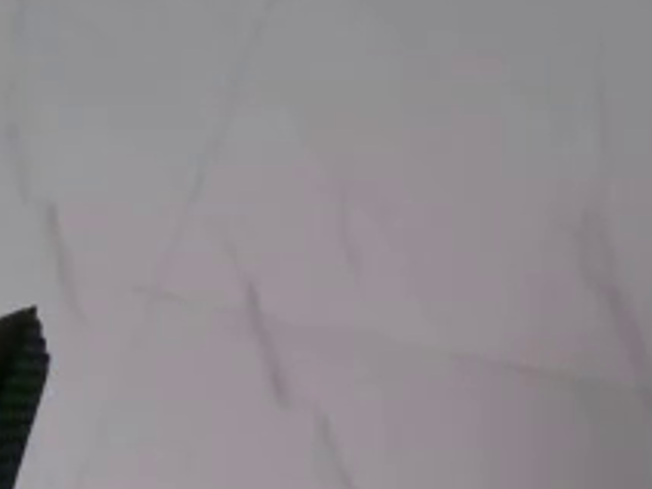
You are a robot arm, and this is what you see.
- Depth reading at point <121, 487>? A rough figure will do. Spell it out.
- Four feet
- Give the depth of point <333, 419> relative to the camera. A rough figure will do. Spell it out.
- Four feet
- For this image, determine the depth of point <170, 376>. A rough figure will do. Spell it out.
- Four feet
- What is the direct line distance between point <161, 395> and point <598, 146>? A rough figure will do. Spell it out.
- Two feet
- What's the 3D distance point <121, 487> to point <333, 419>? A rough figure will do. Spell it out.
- One foot
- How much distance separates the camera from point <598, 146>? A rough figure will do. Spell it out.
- Four feet
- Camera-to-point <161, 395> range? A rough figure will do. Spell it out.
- Four feet
